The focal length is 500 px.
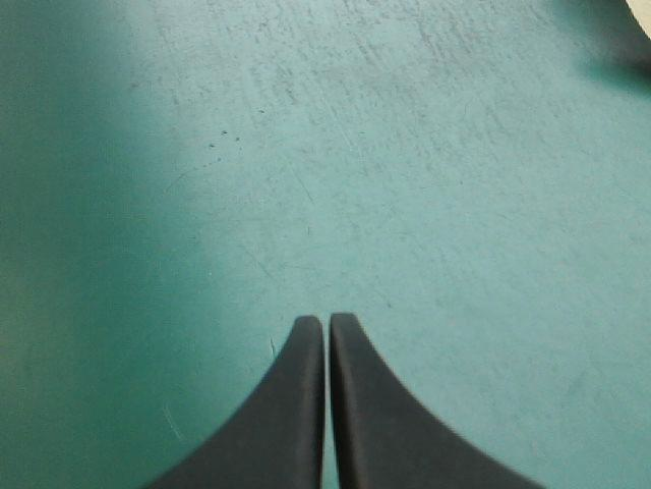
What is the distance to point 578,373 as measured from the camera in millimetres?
244

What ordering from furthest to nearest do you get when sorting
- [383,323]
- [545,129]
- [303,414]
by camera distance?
[545,129]
[383,323]
[303,414]

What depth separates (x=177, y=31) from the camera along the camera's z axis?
38.1cm

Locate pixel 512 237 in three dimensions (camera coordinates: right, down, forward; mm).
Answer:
(108, 11, 286)

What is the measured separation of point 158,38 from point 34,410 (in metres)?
0.265

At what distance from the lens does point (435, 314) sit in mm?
259

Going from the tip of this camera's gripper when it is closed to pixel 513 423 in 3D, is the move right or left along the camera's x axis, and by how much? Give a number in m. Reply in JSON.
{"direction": "right", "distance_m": 0.085}

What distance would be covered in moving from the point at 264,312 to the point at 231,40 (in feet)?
0.725

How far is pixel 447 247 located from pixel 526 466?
11.2 centimetres

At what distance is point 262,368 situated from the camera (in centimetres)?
24.1

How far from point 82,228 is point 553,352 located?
25.6cm

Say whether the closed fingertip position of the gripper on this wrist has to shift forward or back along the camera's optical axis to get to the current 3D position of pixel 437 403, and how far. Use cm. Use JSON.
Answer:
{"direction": "forward", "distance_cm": 11.5}

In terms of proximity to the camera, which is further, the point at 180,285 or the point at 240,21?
the point at 240,21

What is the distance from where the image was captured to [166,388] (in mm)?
235

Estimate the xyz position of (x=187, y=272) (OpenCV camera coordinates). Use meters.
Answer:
(-0.071, 0.028, 0.269)

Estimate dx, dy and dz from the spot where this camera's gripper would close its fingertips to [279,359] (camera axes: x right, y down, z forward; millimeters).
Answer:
(-10, -5, -26)

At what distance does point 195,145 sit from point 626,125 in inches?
11.12

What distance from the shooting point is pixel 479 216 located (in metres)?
0.294

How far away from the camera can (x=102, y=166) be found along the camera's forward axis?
30.7 centimetres

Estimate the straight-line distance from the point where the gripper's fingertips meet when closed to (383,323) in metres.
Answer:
0.140

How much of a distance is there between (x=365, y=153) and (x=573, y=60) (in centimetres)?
18.3

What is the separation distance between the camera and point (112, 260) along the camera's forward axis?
271 mm

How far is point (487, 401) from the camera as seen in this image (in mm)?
236

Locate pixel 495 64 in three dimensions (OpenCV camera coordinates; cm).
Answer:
(12.7, -11.3, 37.0)

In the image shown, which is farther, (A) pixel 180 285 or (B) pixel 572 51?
(B) pixel 572 51

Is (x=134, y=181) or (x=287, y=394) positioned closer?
(x=287, y=394)

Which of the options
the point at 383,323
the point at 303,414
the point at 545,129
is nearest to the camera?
the point at 303,414
